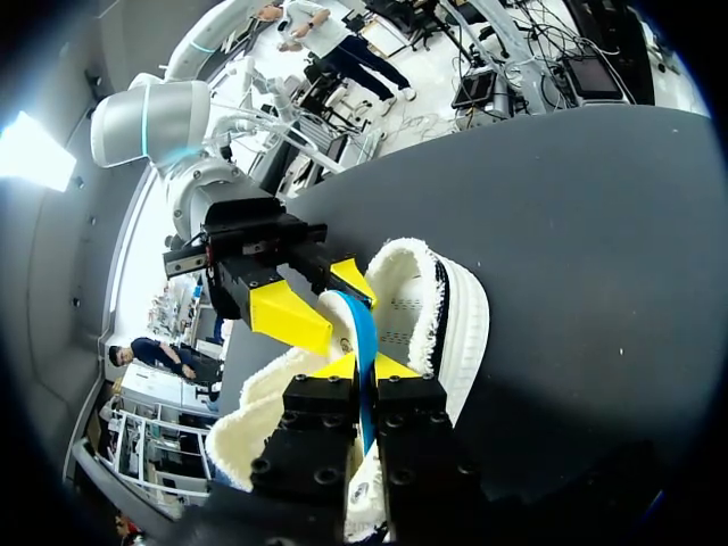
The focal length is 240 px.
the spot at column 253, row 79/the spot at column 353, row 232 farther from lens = The spot at column 253, row 79
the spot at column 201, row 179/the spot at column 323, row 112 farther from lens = The spot at column 323, row 112
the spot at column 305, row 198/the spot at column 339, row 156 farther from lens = The spot at column 339, row 156
